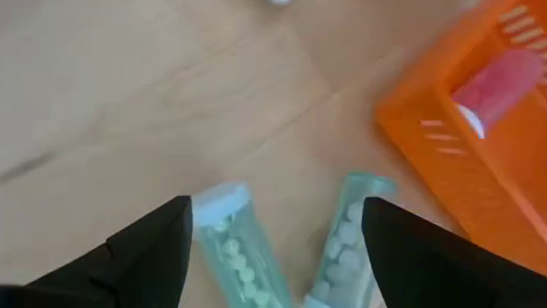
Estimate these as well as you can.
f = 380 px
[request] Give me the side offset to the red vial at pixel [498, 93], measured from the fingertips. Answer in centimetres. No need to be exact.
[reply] 13cm right.
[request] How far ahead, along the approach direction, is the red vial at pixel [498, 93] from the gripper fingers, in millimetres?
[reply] 110mm.
